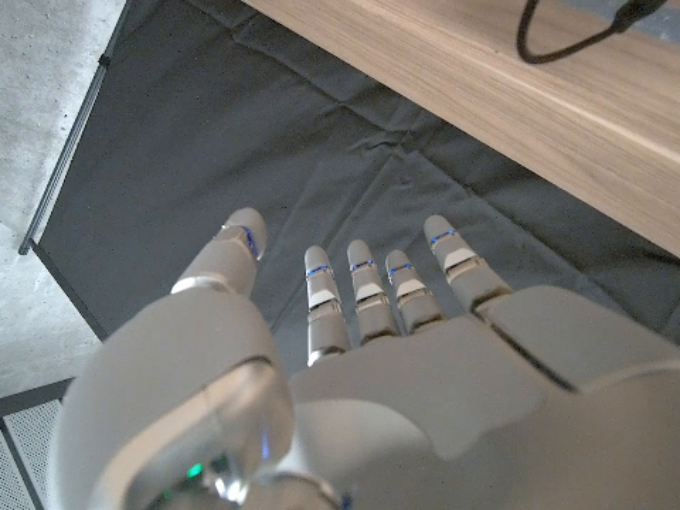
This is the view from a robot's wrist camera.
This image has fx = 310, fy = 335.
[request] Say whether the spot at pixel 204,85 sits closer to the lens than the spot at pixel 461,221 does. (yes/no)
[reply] No
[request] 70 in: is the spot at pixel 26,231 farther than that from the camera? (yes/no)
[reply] No
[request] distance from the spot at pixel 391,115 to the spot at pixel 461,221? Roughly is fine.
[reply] 7 in
